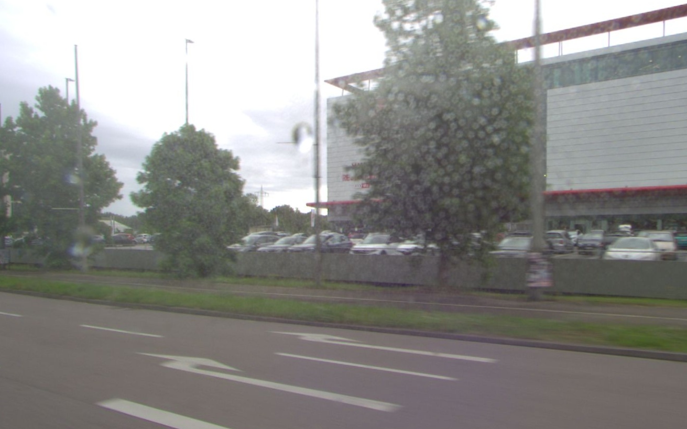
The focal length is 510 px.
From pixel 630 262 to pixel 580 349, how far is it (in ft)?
39.0

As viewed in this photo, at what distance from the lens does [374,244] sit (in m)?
26.5

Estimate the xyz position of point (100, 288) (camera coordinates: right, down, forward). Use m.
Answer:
(-8.01, 2.39, 17.88)

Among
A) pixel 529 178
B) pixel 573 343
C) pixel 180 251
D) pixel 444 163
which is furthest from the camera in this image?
pixel 180 251

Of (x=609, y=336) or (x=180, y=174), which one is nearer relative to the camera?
(x=609, y=336)

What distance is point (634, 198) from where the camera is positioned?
6334cm

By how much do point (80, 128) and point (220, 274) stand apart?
38.1 ft

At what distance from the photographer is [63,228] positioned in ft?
105

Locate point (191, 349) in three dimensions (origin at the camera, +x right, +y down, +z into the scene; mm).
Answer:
(-2365, 2050, 8225)

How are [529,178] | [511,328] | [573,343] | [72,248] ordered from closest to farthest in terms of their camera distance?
[573,343]
[511,328]
[529,178]
[72,248]

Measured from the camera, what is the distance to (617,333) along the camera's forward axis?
26.4ft

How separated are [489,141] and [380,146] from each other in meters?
3.18

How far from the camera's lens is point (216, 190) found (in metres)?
22.5

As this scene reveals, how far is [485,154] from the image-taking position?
1592 centimetres

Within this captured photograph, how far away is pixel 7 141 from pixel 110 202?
714 centimetres

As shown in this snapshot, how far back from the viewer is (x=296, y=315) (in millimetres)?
11801

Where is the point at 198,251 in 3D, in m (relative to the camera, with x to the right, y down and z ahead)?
(-6.30, 1.61, 23.30)

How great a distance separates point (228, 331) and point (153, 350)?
2.15 m

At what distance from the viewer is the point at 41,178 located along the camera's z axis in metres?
30.5

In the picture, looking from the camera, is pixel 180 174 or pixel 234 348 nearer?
pixel 234 348

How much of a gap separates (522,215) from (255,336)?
870cm

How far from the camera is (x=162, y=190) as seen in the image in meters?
22.6

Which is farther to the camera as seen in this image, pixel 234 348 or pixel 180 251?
pixel 180 251
